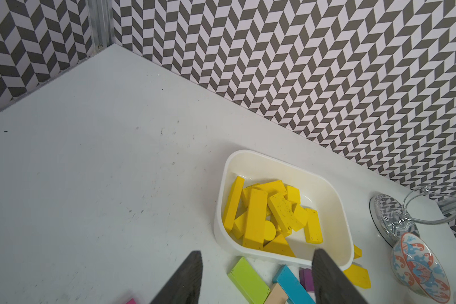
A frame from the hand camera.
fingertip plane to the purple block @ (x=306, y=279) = 12.8 centimeters.
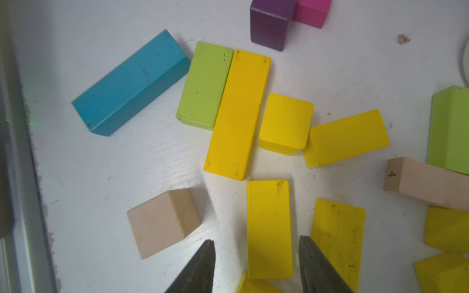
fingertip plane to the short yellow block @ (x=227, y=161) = 4.0 centimeters.
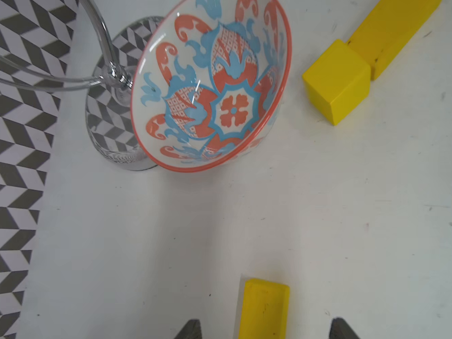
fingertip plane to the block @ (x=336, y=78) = 10.2 centimeters.
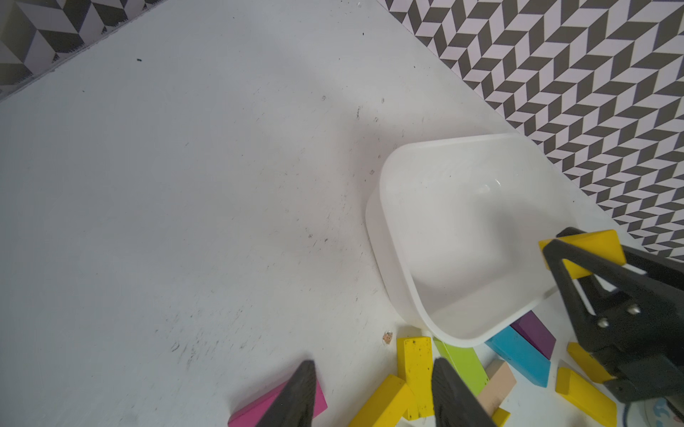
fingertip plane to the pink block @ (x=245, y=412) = 3.2 centimeters.
